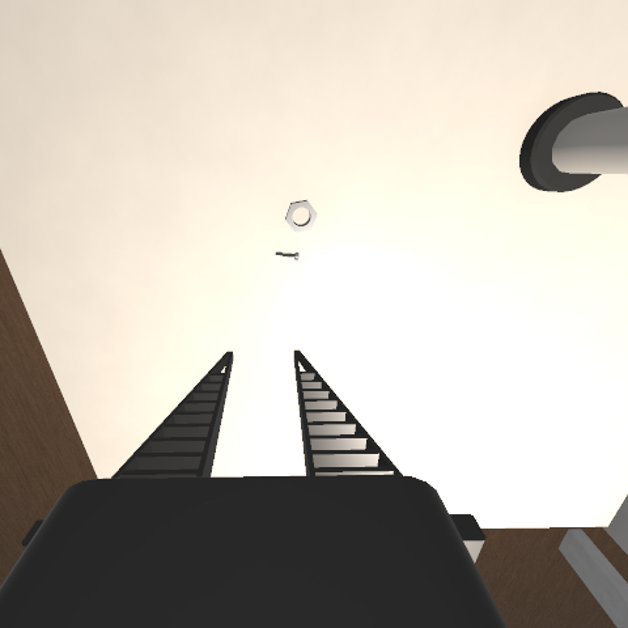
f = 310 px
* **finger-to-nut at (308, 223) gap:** 24.0 cm
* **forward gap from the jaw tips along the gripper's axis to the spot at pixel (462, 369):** 24.3 cm
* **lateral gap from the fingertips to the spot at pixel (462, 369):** right: 28.1 cm
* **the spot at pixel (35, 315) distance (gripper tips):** 42.5 cm
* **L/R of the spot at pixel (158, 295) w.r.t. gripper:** left
